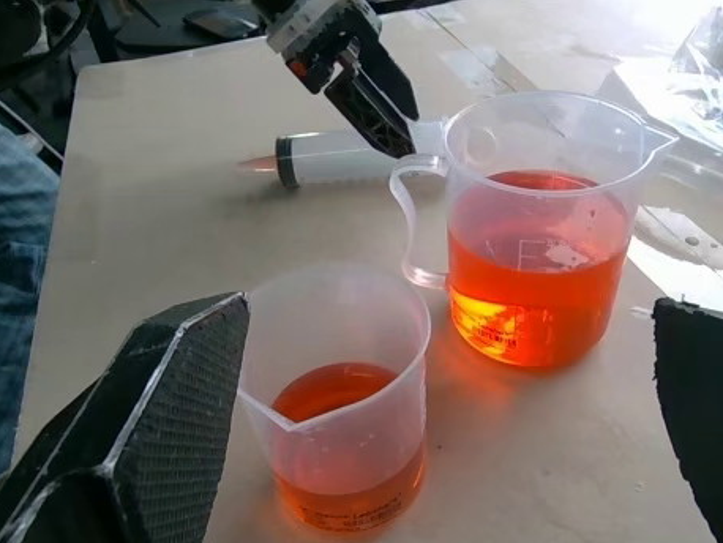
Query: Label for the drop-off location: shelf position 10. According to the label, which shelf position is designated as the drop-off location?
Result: Shelf position 10.
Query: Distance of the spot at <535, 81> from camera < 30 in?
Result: yes
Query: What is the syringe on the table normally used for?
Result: A syringe is normally used for drawing up and dispensing measured amounts of liquid.
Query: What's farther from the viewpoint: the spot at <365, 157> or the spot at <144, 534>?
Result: Of the pair the spot at <365, 157> and the spot at <144, 534>, the one farther out is the spot at <365, 157>.
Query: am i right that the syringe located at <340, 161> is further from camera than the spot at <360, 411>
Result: yes
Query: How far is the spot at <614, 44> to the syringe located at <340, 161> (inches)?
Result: The distance separating the spot at <614, 44> and the syringe located at <340, 161> is roughly 12.9 in.
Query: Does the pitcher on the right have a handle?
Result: Yes, the pitcher on the right has a handle.
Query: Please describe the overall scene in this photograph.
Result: Two translucent plastic vessels holding orange-red liquid stand on a light-coloured table, with a large syringe lying behind them. A dark robotic gripper reaches in from the top, and dark gripper fingers are visible at the left and right edges. A person's leg in blue denim appears at the far left.
